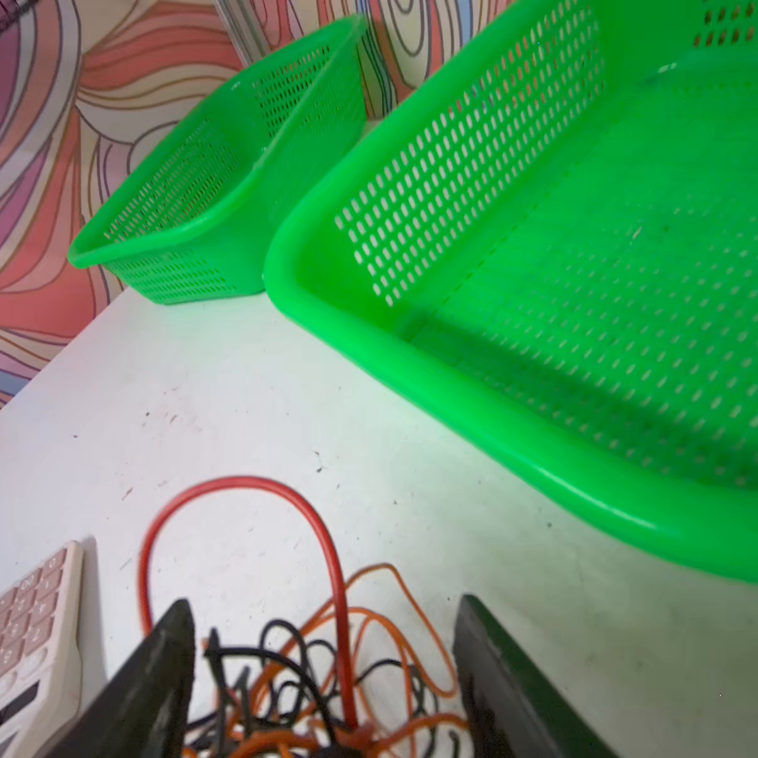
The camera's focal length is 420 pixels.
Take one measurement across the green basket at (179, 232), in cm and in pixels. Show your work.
Real size ≈ 32.6 cm
Edge pixels: (141, 292), (357, 57)
Apparent size = √((357 − 141)² + (292 − 57)²) = 319 px
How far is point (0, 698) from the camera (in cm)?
23.5
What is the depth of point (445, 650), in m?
0.176
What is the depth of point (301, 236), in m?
0.243
